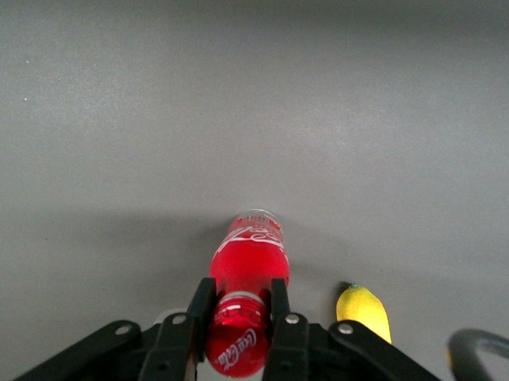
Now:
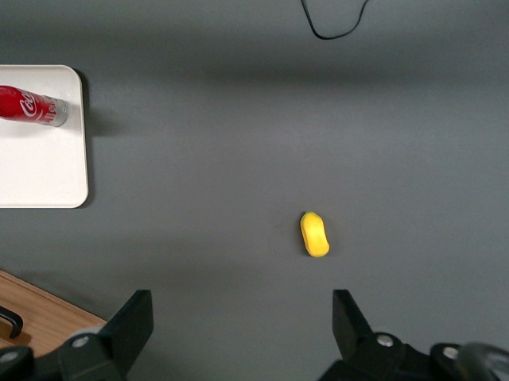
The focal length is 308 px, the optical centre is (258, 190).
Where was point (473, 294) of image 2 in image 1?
out of view
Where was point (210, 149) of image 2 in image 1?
[171, 143]
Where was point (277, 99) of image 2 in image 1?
[311, 51]
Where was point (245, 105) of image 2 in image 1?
[246, 60]
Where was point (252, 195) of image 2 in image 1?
hidden
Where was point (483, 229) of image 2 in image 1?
out of view
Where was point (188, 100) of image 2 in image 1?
[133, 42]
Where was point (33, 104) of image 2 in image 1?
out of view
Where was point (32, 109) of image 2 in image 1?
out of view
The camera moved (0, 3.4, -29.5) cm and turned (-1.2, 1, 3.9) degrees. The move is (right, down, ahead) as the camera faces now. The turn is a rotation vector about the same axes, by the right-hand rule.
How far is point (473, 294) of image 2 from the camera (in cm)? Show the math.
In image 1: out of view, so can't triangulate
Depth by eye ≈ 62.8 cm
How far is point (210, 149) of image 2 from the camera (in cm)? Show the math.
In image 1: (171, 143)
Lens distortion: small
Corrected for the turn = (171, 143) rotated by (1.2, -1, -3.9) degrees = (162, 142)
Shift in x = 162 - 210 = -48 px
Pixels from centre = 162 - 258 = -96 px
Depth = (focal length × move right - pixels from centre × move ahead) / shift = (308 × 0 - (-96) × (-29.5)) / (-48) = (0 - 2832) / (-48) = -2832 / (-48) = 59.0 cm
